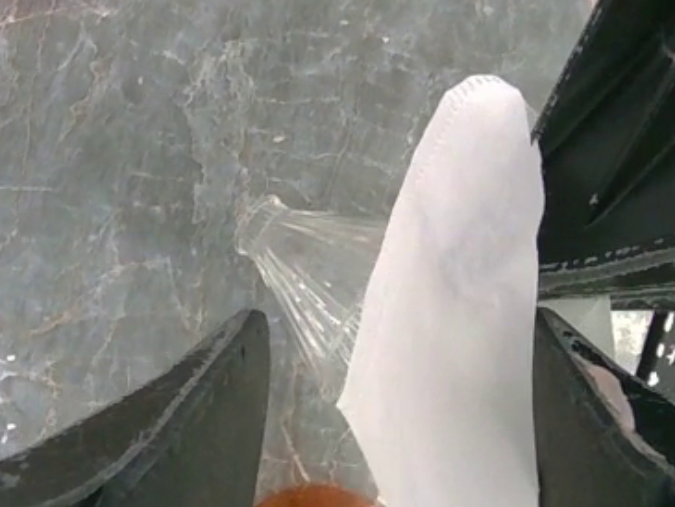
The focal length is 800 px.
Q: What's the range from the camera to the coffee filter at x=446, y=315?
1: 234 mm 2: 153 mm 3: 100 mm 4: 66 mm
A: 2
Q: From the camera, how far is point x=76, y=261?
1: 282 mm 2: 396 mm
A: 2
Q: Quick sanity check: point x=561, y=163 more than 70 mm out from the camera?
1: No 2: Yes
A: 2
